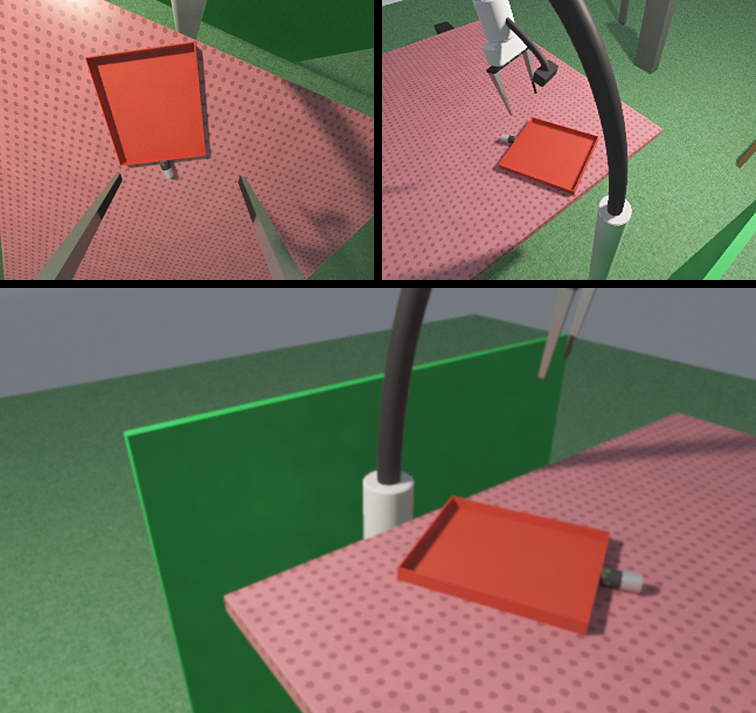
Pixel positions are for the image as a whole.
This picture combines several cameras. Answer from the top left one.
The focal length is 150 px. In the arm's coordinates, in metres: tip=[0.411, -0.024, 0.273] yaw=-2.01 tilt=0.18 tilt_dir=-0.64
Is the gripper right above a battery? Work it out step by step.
Battery: at (166, 168)
Spot straight below the gripper: (182, 112)
Gap right in the picture ≈ -0.041 m
Gap up in the picture ≈ -0.142 m
Picture right, in the arm's axes = (cos(yaw), sin(yaw)) = (cos(-2.01), sin(-2.01)) = (-0.425, -0.905)
Picture up, in the arm's axes = (-sin(yaw), cos(yaw)) = (0.905, -0.425)
Move = gap right × picture right + gap up × picture up = -0.041 × (-0.425, -0.905) + (-0.142) × (0.905, -0.425) = (-0.111, 0.097) m
Goal = tip + move = (0.411, -0.024) + (-0.111, 0.097) = (0.300, 0.073) m
Distance to move = √((-0.111)² + 0.097²) = 0.147 m
Lined up (within 0.02 m)? 0.147 ≥ 0.02, so no
